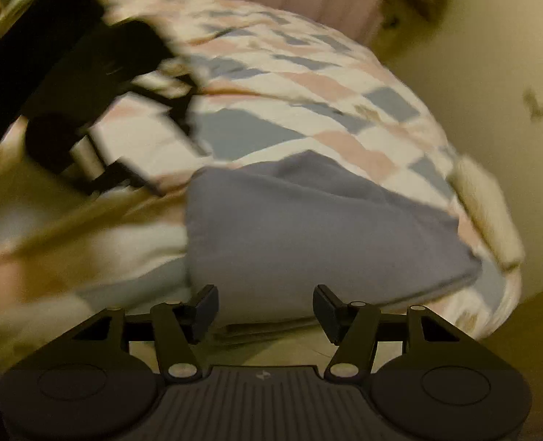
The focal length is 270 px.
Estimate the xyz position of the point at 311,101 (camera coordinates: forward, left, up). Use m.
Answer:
(0.533, -0.086, 0.251)

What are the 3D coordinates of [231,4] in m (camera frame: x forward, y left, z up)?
(0.856, 0.157, 0.895)

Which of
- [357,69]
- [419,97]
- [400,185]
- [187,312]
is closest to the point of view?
[187,312]

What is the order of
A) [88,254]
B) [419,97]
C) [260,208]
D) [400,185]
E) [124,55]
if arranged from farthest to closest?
[419,97] → [400,185] → [260,208] → [88,254] → [124,55]

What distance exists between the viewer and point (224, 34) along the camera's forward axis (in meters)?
0.625

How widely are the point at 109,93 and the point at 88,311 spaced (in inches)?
5.78

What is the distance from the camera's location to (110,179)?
18.8cm

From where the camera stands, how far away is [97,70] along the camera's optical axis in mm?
119

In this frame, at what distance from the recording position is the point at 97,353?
0.164 ft

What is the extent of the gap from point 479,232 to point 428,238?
0.290 meters

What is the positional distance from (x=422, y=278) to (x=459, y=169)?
43.0 centimetres

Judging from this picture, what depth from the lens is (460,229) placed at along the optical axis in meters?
0.469

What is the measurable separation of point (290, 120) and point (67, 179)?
348 mm

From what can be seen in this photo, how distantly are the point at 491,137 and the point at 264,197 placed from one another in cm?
169.6

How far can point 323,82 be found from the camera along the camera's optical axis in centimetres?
60.8

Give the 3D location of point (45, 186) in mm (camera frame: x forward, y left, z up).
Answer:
(202, 226, 37)

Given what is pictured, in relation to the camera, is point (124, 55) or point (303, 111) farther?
point (303, 111)

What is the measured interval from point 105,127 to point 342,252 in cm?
30.8

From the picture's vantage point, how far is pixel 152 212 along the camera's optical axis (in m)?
0.241

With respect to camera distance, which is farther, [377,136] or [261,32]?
[261,32]

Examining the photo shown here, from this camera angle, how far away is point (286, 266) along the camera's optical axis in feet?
0.789

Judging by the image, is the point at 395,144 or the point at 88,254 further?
the point at 395,144

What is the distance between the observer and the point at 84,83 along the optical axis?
0.116 m
